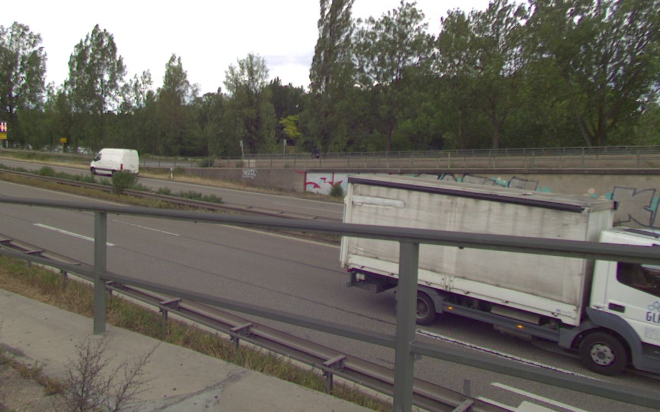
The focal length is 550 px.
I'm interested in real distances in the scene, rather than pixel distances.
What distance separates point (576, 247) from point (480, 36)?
119ft

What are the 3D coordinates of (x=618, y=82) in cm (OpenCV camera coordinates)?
(2013, -853, 4099)

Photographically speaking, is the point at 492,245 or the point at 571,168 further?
the point at 571,168

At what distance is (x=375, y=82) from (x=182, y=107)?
103ft

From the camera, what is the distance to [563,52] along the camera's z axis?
4178cm

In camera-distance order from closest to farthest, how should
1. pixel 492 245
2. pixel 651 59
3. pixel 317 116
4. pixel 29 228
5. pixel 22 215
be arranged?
pixel 492 245 < pixel 29 228 < pixel 22 215 < pixel 651 59 < pixel 317 116

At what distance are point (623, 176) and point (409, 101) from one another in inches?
654

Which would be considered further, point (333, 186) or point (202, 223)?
point (202, 223)

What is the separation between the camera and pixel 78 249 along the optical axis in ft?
60.9

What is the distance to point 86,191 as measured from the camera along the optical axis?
33560mm

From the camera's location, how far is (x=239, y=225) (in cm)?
2556

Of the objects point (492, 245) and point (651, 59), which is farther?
point (651, 59)

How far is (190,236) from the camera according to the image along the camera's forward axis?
2244 centimetres

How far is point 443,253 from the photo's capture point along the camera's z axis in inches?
492

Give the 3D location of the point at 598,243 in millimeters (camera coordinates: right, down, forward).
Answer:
(4965, 643, 11098)

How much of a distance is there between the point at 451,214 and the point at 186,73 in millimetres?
66016

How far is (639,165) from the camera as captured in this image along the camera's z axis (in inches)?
1181

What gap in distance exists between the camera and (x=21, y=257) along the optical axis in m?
16.8

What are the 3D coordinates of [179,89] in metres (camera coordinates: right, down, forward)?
(-19.77, -14.81, 69.95)

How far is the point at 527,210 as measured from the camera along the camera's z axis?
12447 mm

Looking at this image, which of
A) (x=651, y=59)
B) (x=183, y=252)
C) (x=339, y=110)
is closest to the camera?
(x=183, y=252)

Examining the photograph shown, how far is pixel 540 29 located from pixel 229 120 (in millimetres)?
36612

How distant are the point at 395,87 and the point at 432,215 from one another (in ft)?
110
